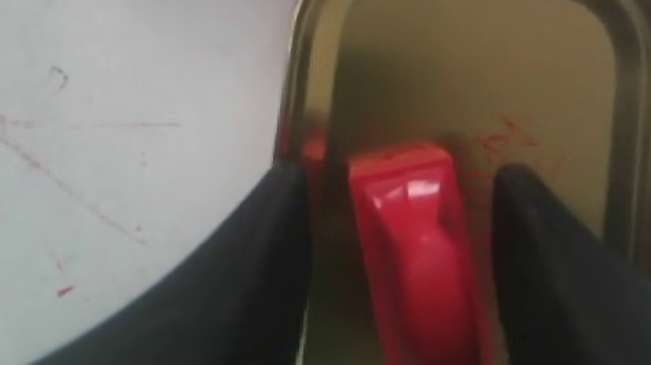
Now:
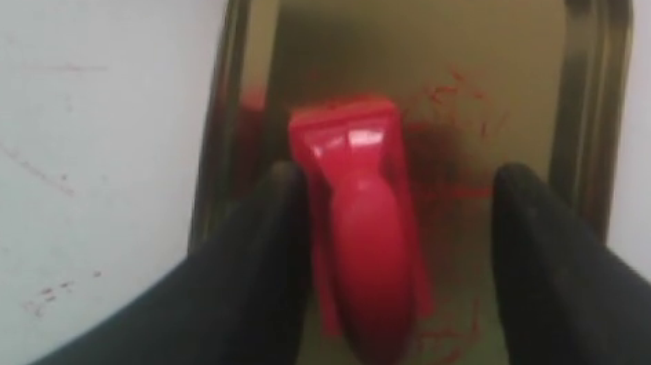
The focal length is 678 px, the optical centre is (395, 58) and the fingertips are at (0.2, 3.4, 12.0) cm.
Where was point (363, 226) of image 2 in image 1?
[424, 278]
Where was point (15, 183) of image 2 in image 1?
[94, 235]
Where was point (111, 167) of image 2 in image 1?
[182, 218]
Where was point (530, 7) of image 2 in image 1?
[579, 54]
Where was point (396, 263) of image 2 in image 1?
[456, 313]
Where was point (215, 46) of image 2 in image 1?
[279, 101]
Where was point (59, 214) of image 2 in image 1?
[135, 263]
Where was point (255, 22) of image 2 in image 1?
[316, 77]
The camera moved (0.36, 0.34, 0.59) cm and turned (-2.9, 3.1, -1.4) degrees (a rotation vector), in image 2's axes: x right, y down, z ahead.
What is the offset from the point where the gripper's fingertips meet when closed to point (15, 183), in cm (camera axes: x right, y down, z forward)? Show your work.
Match in image 1: (94, 235)
Lens distortion: small
Without the rotation = (94, 235) rotated by (2.9, -3.1, 1.4) degrees = (49, 195)
Shift in x = 49 - 15 = 34 px
Pixels from centre = 49 - 395 = -346 px
Depth = (focal length * move right - pixels from centre * move ahead) / shift = (678 * 0.36 - (-346) * 0.59) / 34 = (244.08 - (-204.14)) / 34 = 448.22 / 34 = 13.2 cm
Right of the camera = (x - centre x) * depth / focal length = (15 - 395) * 13.2 / 678 = -7.4 cm
Down from the camera = (y - centre y) * depth / focal length = (183 - 58) * 13.2 / 678 = 2.4 cm
Offset = (right, down, depth) - fingertips = (-7.4, 2.4, 13.2) - (0.2, 3.4, 12.0) = (-7.6, -1.0, 1.2) cm
Between the fingers? no
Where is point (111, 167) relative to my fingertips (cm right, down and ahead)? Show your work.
Match in image 1: (182, 218)
Lens distortion: small
Without the rotation = (182, 218) rotated by (2.9, -3.1, 1.4) degrees = (140, 179)
Shift in x = 140 - 111 = 29 px
Pixels from centre = 140 - 395 = -255 px
Depth = (focal length * move right - pixels from centre * move ahead) / shift = (678 * 0.36 - (-255) * 0.59) / 29 = (244.08 - (-150.45)) / 29 = 394.53 / 29 = 13.6 cm
Right of the camera = (x - centre x) * depth / focal length = (111 - 395) * 13.6 / 678 = -5.7 cm
Down from the camera = (y - centre y) * depth / focal length = (167 - 58) * 13.6 / 678 = 2.2 cm
Offset = (right, down, depth) - fingertips = (-5.7, 2.2, 13.6) - (0.2, 3.4, 12.0) = (-5.9, -1.2, 1.6) cm
Between the fingers? no
